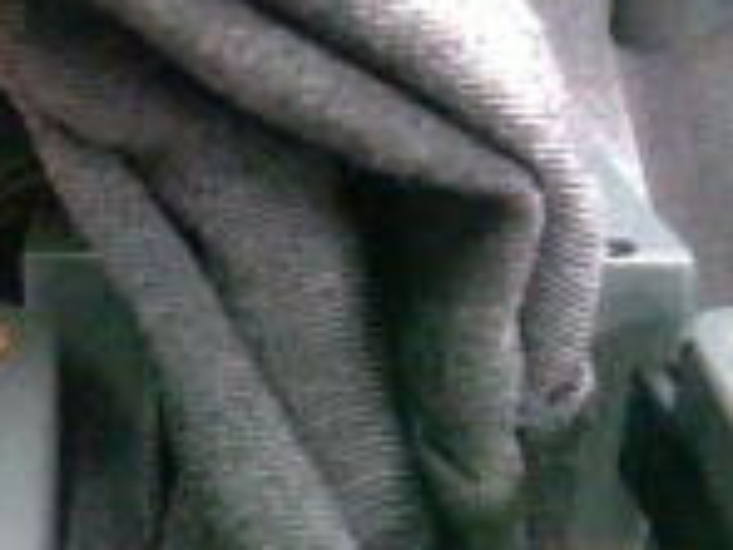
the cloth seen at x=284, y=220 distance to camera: 7 centimeters
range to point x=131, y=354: 8 centimeters
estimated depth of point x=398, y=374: 8 centimeters
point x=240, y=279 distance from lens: 8 centimeters
